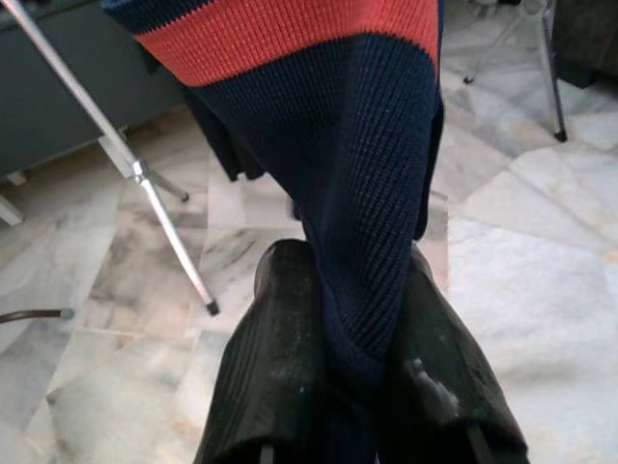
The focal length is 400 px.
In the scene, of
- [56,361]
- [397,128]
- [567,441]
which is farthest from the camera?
[56,361]

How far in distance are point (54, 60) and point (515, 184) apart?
1.00m

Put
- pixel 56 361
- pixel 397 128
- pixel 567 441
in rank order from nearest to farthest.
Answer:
pixel 397 128 < pixel 567 441 < pixel 56 361

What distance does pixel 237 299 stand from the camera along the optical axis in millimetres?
908

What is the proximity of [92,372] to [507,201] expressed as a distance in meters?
1.04

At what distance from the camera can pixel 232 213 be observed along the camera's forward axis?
42.49 inches

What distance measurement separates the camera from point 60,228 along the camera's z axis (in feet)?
3.87

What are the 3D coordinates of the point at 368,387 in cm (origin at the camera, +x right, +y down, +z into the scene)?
(0.9, 2.4, 6.1)

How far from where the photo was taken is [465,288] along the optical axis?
0.84 m

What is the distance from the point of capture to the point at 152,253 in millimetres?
1041

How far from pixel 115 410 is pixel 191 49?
92.2 centimetres

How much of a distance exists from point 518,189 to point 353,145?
1.05 metres

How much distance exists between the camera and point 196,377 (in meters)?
0.81

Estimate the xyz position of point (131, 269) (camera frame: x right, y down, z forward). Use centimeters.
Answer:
(-47.1, 9.3, 102.0)

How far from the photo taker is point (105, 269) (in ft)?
3.40

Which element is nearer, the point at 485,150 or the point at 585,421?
the point at 585,421

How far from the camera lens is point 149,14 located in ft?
0.21

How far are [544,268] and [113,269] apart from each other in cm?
104.3

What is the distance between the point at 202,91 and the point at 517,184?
1059 millimetres

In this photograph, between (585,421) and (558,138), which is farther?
(558,138)

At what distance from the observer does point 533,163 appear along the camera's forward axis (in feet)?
3.33

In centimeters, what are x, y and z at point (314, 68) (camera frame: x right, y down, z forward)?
(0.0, -2.9, 6.9)
